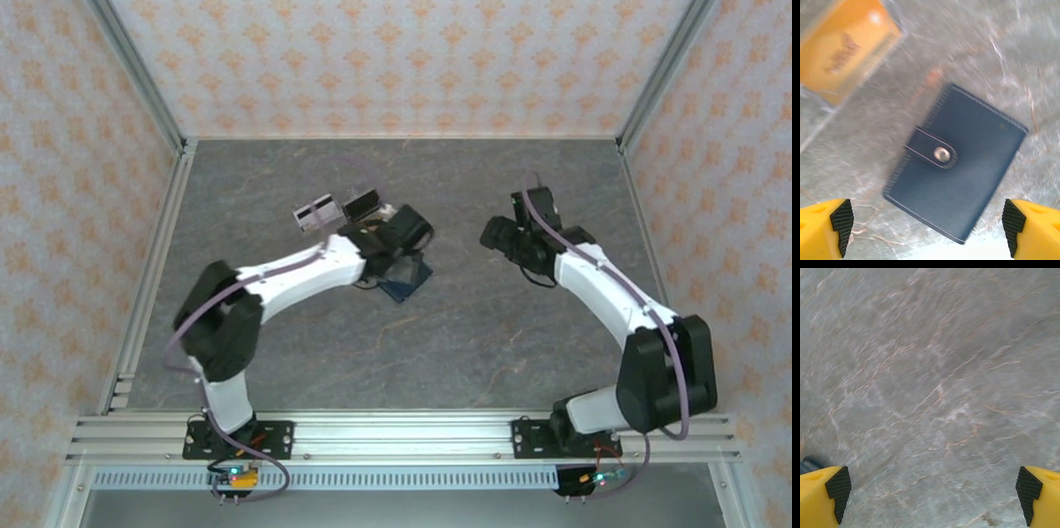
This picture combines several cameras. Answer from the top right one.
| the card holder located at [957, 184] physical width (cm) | 8 |
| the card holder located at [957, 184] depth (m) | 0.16 |
